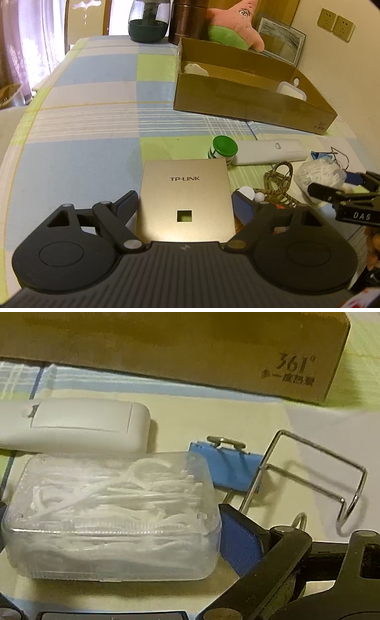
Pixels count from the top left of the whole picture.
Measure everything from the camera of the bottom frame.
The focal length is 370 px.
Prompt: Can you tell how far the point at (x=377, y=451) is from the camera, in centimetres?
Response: 23.1 centimetres.

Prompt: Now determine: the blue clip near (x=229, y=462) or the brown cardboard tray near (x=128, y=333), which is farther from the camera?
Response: The brown cardboard tray.

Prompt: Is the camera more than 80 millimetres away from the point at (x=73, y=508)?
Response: Yes.

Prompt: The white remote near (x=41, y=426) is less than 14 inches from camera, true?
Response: Yes.

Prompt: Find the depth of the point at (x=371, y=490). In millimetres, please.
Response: 210 millimetres.

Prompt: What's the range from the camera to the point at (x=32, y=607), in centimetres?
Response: 14.7 centimetres.

